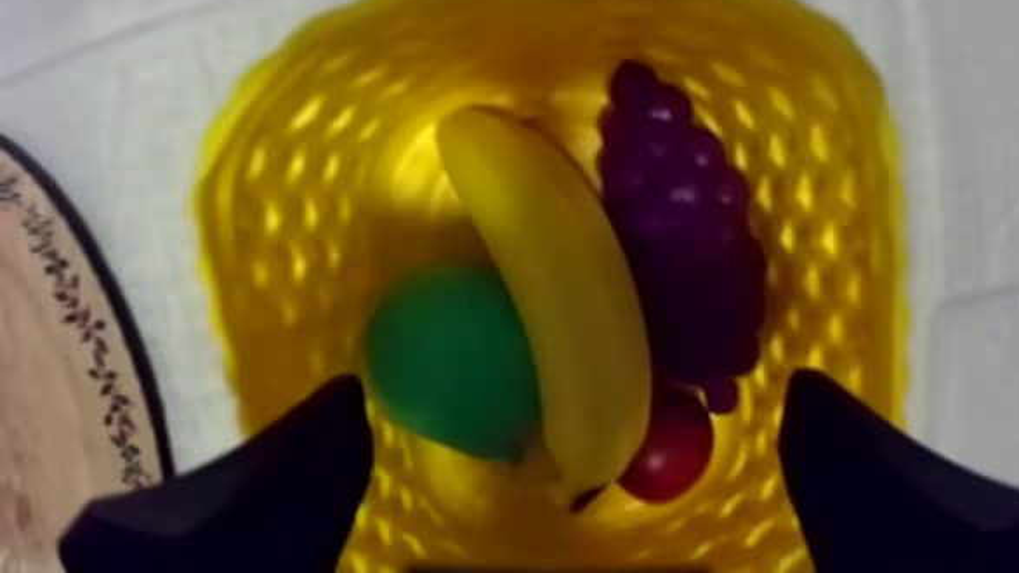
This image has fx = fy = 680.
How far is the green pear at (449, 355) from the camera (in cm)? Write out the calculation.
Physical span ≈ 5.9 cm
Edges: (441, 267), (459, 450)
Apparent span = sqrt((459 - 441)^2 + (450 - 267)^2) = 184 px
Depth = focal length * physical span / apparent span = 680 * 5.9 / 184 = 21.8 cm
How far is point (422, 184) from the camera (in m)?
0.237
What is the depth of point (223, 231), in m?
0.143
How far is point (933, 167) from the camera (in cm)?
26.4
